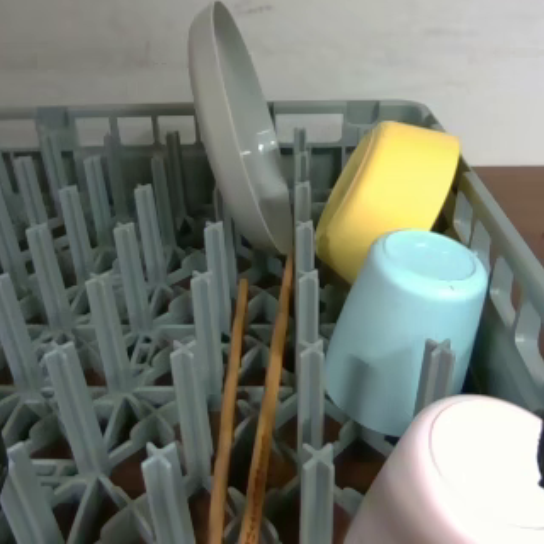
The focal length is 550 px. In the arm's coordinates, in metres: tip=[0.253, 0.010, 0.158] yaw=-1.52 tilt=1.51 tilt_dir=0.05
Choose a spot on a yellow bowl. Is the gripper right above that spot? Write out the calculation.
Yellow bowl: at (395, 181)
Spot straight below the gripper: below the picture
Offset right in the picture ≈ 0.066 m
Offset up in the picture ≈ 0.220 m
Picture right, in the arm's axes = (cos(yaw), sin(yaw)) = (cos(-1.52), sin(-1.52)) = (0.051, -0.999)
Picture up, in the arm's axes = (-sin(yaw), cos(yaw)) = (0.999, 0.051)
Move = offset right × picture right + offset up × picture up = 0.066 × (0.051, -0.999) + 0.220 × (0.999, 0.051) = (0.223, -0.055) m
Target = tip + move = (0.253, 0.010) + (0.223, -0.055) = (0.476, -0.045) m
Length of the move = √(0.223² + (-0.055)²) = 0.230 m
Lined up (within 0.02 m)? 0.230 ≥ 0.02, so no
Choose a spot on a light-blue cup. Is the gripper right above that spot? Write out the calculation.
Light-blue cup: at (413, 305)
Spot straight below the gripper: below the picture
Offset right in the picture ≈ 0.061 m
Offset up in the picture ≈ 0.131 m
Picture right, in the arm's axes = (cos(yaw), sin(yaw)) = (cos(-1.52), sin(-1.52)) = (0.051, -0.999)
Picture up, in the arm's axes = (-sin(yaw), cos(yaw)) = (0.999, 0.051)
Move = offset right × picture right + offset up × picture up = 0.061 × (0.051, -0.999) + 0.131 × (0.999, 0.051) = (0.134, -0.054) m
Target = tip + move = (0.253, 0.010) + (0.134, -0.054) = (0.387, -0.044) m
Length of the move = √(0.134² + (-0.054)²) = 0.144 m
Lined up (within 0.02 m)? 0.144 ≥ 0.02, so no
